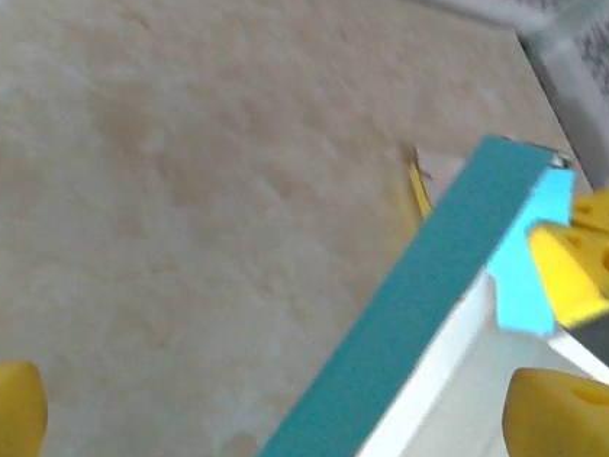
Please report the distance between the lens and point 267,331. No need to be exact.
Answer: It's 373 millimetres away.
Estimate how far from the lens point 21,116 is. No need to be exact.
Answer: Depth: 327 millimetres.
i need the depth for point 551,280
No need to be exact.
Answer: 221 millimetres or so.
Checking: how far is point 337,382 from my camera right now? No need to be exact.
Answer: 158 millimetres or so.
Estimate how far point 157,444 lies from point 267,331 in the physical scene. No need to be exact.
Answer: I get 99 millimetres.
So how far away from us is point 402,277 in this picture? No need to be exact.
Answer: Its depth is about 172 millimetres.
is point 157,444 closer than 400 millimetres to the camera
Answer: Yep.
